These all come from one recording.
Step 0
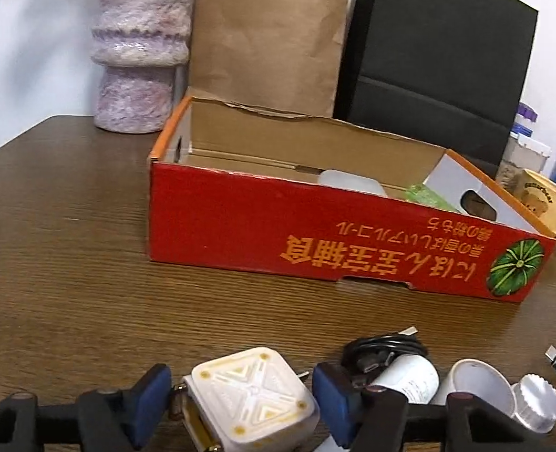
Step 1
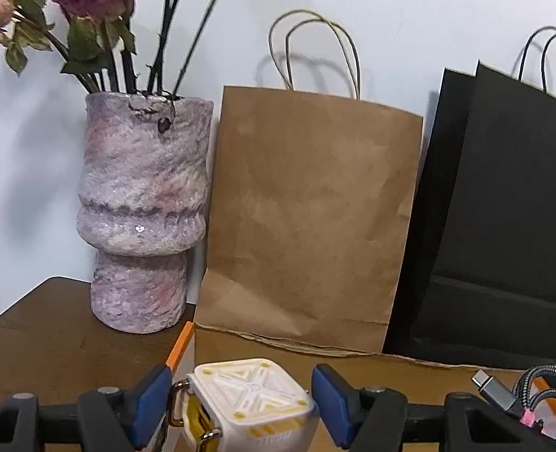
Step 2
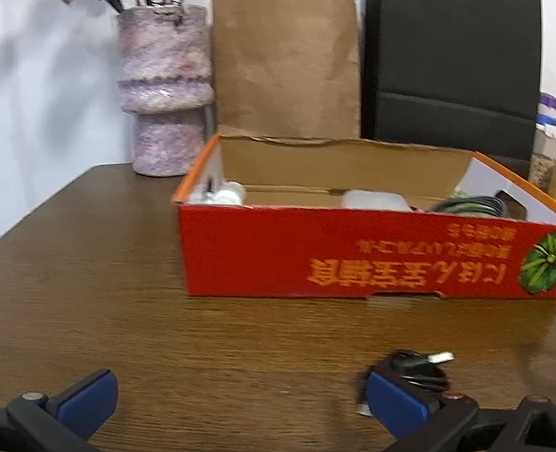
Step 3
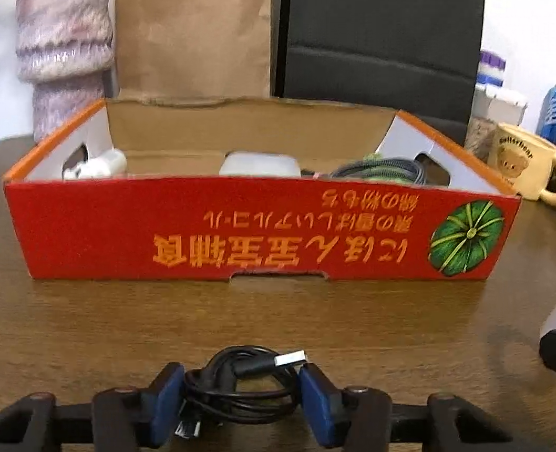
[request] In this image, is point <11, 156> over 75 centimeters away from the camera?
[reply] no
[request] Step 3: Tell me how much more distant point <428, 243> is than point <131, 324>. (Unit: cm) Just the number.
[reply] 4
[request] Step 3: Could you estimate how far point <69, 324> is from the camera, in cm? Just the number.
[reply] 19
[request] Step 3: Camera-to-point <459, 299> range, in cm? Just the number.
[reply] 24
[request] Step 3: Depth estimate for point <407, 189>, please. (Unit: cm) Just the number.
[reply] 22
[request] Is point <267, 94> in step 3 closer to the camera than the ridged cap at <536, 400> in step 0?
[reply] no
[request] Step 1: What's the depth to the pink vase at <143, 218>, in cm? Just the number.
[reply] 34
